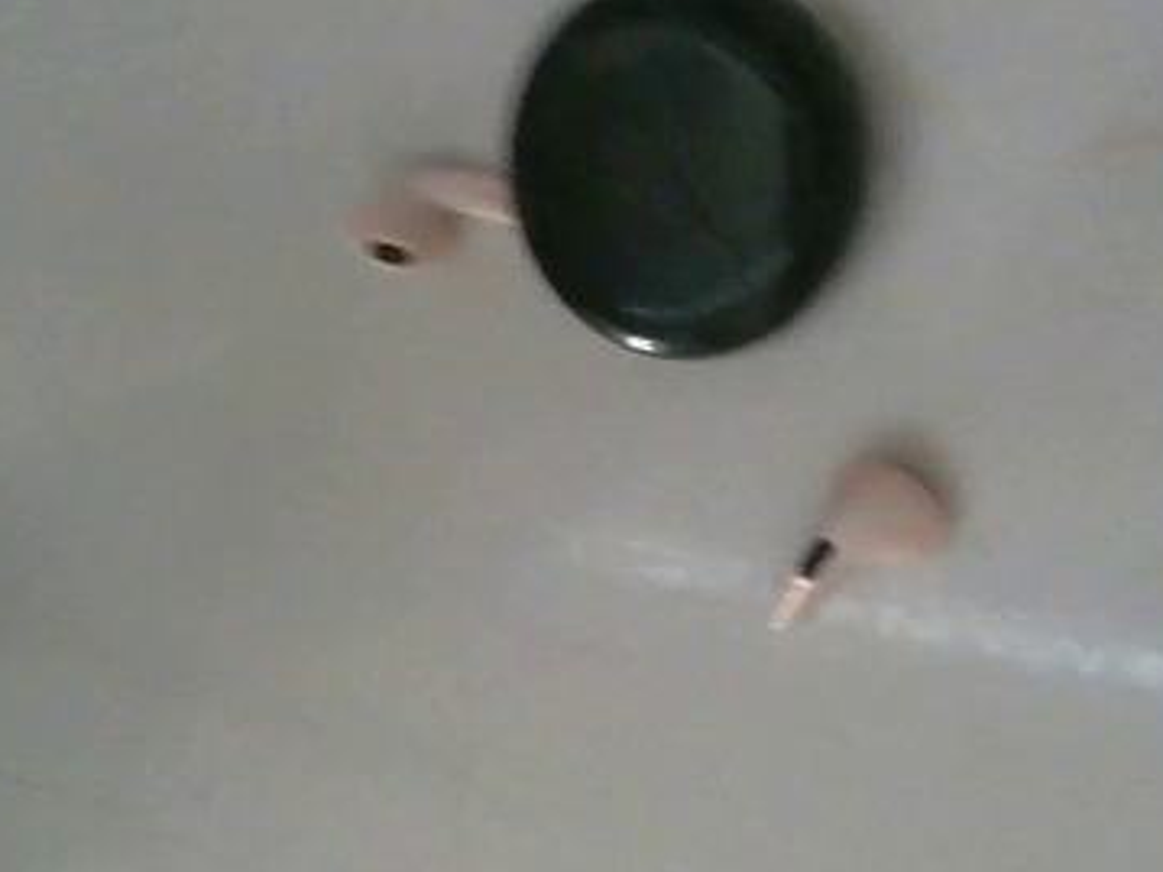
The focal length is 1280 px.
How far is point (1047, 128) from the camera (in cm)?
15.4
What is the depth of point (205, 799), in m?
0.278
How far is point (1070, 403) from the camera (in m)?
0.165
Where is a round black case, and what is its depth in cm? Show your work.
Location: (688, 153)
Edges: (553, 294), (821, 26)
Span in the image = √((821 - 553)² + (294 - 26)²) = 379 px
Physical span ≈ 4.7 cm
Distance from the camera = focal length · physical span / span in the image = 1280 · 4.7 / 379 = 15.9 cm
